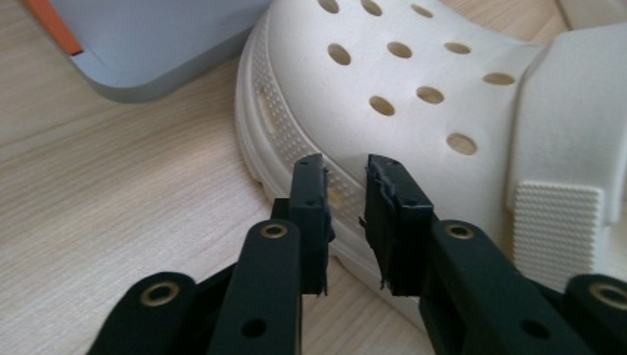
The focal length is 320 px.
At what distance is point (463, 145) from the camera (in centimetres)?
9.8

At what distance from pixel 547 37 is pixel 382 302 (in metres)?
0.246

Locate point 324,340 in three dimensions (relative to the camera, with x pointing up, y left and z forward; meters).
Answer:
(-0.068, -0.005, 0.134)

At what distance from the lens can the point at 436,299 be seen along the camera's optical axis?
0.234 feet

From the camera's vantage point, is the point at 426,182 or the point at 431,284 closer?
the point at 431,284

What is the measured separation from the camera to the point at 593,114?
78mm

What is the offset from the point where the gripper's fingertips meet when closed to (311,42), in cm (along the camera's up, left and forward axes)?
(5.1, 1.1, 0.5)

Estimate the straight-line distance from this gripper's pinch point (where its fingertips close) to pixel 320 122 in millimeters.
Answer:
23

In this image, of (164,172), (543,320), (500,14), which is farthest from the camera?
(500,14)

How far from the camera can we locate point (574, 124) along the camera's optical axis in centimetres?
7.9

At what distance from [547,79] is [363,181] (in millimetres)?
58

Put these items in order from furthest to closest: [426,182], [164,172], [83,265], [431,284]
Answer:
[164,172] → [83,265] → [426,182] → [431,284]

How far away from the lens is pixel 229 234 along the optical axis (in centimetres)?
14.2

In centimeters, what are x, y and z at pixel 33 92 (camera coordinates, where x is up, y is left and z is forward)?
(4.0, 13.0, 14.8)

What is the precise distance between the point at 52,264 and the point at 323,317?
0.110 metres

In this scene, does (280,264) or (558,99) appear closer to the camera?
(280,264)

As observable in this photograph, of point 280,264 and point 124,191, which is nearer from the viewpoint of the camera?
point 280,264

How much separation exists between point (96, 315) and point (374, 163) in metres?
0.118

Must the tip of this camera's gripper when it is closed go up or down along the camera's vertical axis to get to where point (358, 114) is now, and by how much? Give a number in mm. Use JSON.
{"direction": "up", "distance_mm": 23}

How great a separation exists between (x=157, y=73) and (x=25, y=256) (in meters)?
0.093

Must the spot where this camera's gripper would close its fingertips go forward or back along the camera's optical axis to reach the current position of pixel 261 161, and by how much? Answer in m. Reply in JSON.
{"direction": "forward", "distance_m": 0.019}

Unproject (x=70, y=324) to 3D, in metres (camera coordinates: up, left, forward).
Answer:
(-0.054, 0.090, 0.118)

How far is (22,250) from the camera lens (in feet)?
0.405

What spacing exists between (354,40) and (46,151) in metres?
0.139

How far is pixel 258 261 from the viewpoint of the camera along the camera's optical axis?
0.061 metres

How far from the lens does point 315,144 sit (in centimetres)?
11.3

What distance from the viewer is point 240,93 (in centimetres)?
14.4
